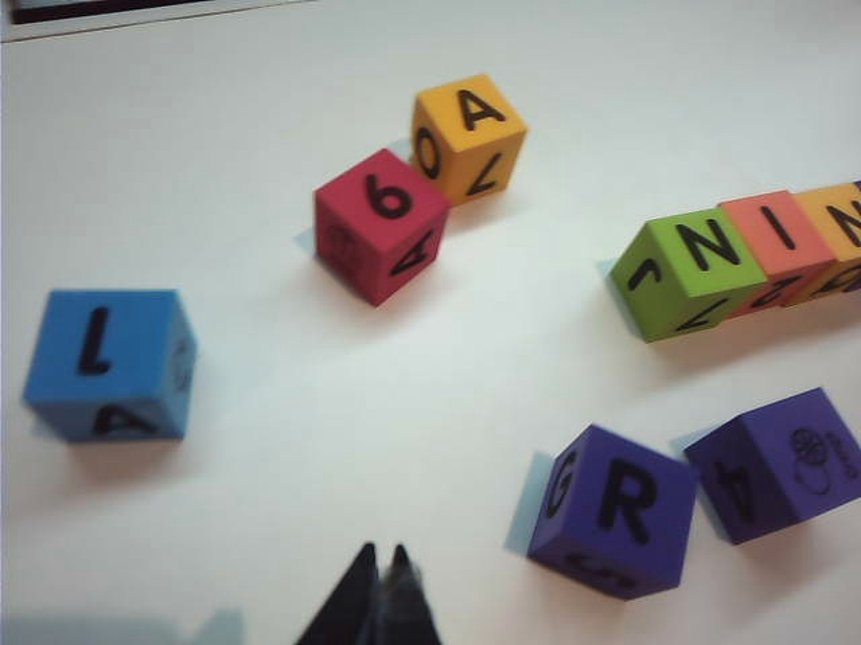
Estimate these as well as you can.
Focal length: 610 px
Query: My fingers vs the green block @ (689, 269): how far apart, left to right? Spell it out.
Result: fourteen centimetres right
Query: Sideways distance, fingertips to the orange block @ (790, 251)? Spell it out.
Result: twenty centimetres right
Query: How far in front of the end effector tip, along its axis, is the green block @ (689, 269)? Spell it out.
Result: twenty-three centimetres
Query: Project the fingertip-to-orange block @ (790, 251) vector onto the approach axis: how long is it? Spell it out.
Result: twenty-five centimetres
